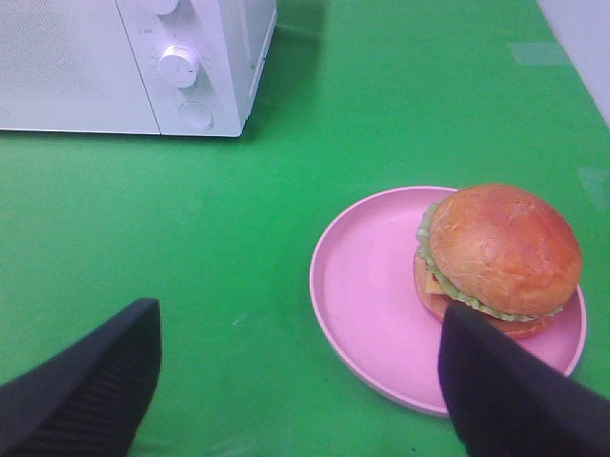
Straight-line distance, the plate @ (368, 294) to the burger @ (498, 251): 12.1 cm.
Seen from the camera, the plate @ (368, 294) lies at a depth of 39.7 cm.
Between the burger @ (498, 251) and the spot at pixel (498, 377), the more distant from the lens is the burger @ (498, 251).
The distance between the lens and the spot at pixel (442, 282) is 33.6 cm.
In terms of distance to the camera, between the spot at pixel (164, 186) and the spot at pixel (399, 190) the larger belongs to the spot at pixel (164, 186).
Judging by eye, the spot at pixel (261, 110) is 57.9 cm from the camera.
Comparing the spot at pixel (554, 73) with the spot at pixel (477, 349), the nearer to the camera is the spot at pixel (477, 349).
Going straight from the spot at pixel (477, 349) to the spot at pixel (399, 190) covers 34.5 cm.
